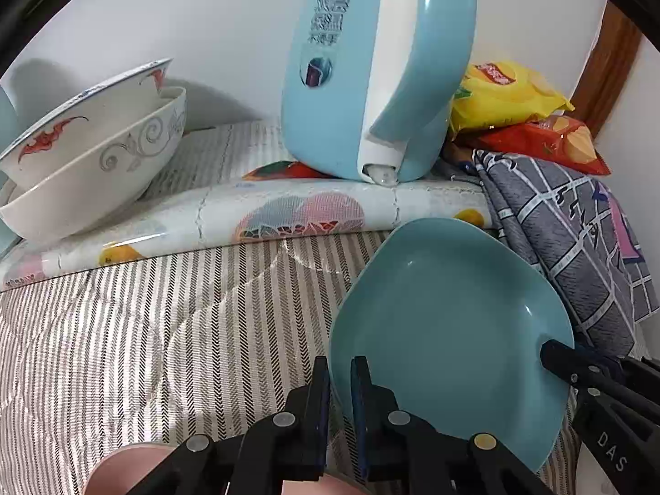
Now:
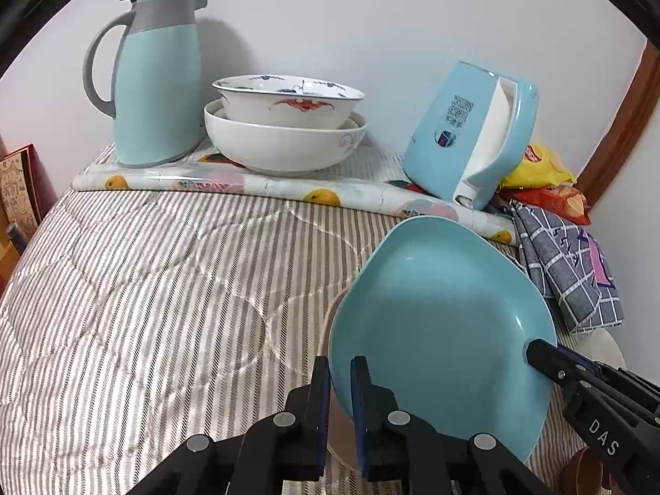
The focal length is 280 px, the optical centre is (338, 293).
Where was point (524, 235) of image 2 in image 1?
[505, 213]
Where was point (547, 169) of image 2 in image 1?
[527, 94]
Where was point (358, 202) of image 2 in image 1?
[162, 243]
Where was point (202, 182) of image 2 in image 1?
[17, 278]
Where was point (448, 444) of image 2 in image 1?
on the gripper
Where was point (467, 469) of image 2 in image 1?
on the gripper
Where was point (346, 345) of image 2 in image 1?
moved
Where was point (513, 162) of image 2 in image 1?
[449, 69]
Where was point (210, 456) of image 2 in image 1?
on the gripper
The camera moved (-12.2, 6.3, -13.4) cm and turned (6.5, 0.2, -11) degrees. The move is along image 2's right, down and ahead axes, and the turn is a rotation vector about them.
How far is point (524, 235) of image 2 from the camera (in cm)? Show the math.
Same point in image 1: (505, 213)
Lens distortion: too large to triangulate
Depth ≈ 30.4 cm
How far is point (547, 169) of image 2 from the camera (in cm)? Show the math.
Same point in image 1: (527, 94)
Lens distortion: too large to triangulate
Depth ≈ 34.1 cm
